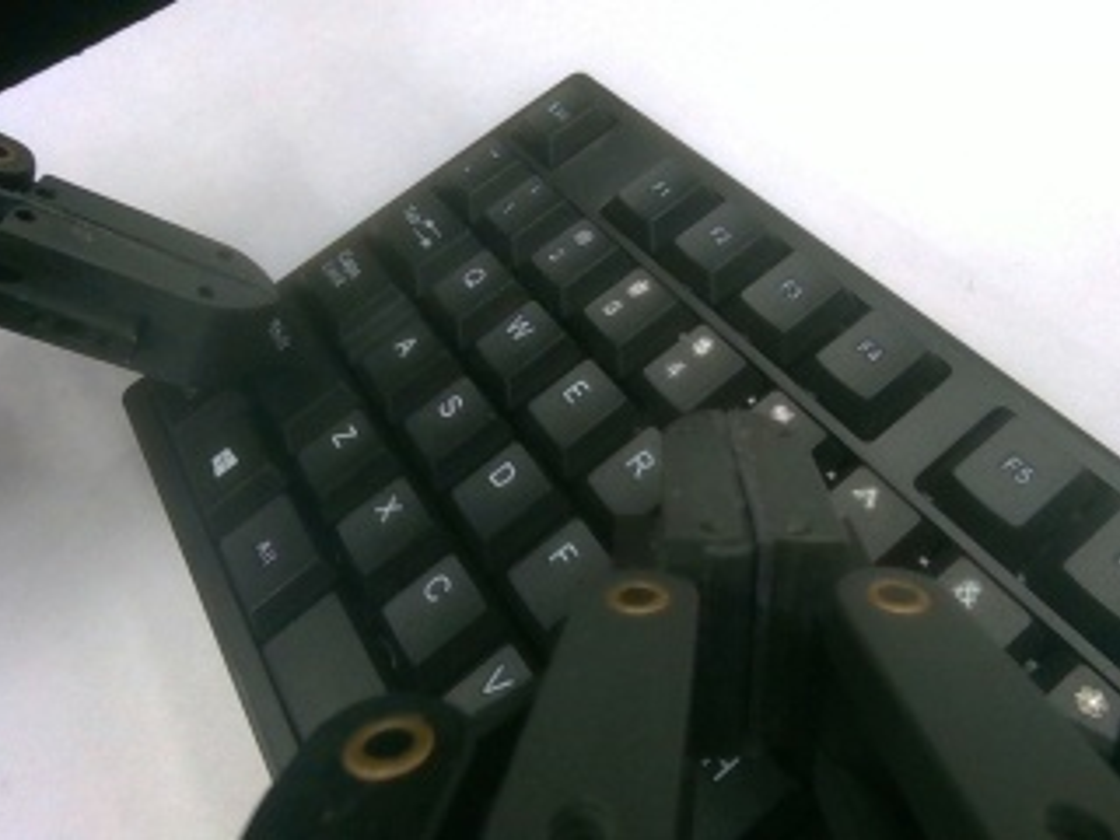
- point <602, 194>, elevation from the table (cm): 1.8
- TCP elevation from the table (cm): 2.9
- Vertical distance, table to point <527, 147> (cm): 1.9
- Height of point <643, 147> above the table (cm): 1.9
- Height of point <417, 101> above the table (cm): 0.0
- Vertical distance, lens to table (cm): 12.9
